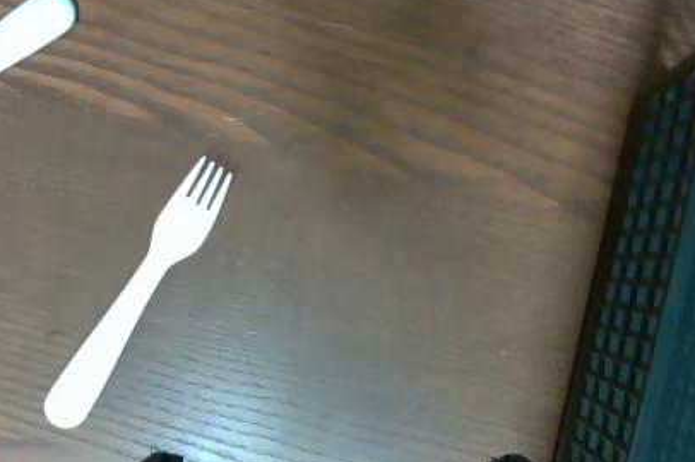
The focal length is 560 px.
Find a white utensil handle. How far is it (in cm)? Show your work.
Position in the image: (79, 385)
Edges: (54, 425), (156, 262)
Apparent size = sqrt((156 - 54)**2 + (425 - 262)**2) = 192 px
True size ~ 10.3 cm
Distance = focal length * true size / apparent size = 560 * 10.3 / 192 = 30.0 cm
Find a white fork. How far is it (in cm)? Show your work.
Position in the image: (182, 226)
Edges: (58, 425), (219, 167)
Apparent size = sqrt((219 - 58)**2 + (425 - 167)**2) = 304 px
True size ~ 16.2 cm
Distance = focal length * true size / apparent size = 560 * 16.2 / 304 = 29.8 cm
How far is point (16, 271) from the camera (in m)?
0.29
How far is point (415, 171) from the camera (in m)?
0.30
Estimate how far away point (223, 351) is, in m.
0.30
